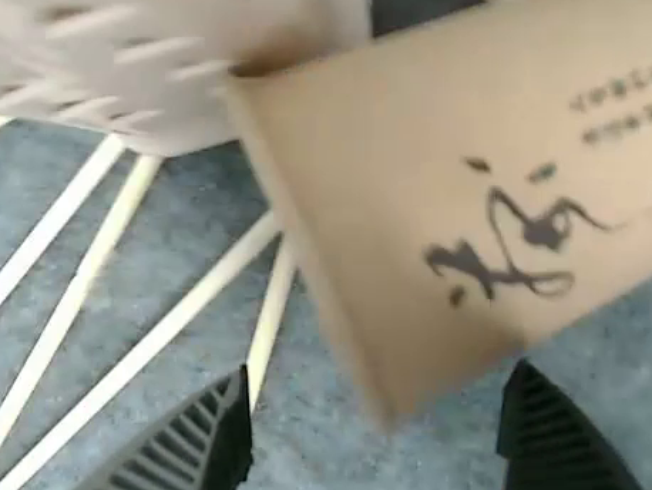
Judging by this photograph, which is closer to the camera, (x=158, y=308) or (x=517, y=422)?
(x=517, y=422)

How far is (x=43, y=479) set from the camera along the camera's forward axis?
0.197 meters

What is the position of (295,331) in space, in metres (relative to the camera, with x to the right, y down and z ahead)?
(-0.009, 0.024, 0.178)

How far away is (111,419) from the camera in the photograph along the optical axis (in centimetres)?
19.0

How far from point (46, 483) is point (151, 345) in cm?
5.9

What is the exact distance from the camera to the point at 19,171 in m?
0.192

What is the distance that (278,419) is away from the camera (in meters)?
0.181

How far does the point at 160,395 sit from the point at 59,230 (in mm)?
58

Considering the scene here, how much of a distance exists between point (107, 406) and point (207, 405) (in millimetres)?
91

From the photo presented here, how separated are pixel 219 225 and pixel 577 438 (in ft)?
0.364

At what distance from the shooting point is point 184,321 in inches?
7.20

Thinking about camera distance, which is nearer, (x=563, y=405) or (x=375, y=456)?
(x=563, y=405)

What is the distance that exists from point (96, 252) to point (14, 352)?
0.140ft

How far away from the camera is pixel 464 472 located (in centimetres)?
17.0

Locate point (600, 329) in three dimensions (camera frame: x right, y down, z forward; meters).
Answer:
(0.066, 0.021, 0.156)

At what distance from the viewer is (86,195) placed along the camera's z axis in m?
0.189

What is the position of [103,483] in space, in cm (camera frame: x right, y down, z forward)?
(-3.2, 3.4, 9.1)

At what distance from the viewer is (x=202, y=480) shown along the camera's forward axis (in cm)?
9.5

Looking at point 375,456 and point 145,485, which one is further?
point 375,456

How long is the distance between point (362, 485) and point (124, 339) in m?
0.081

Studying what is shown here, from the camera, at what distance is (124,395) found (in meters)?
0.189
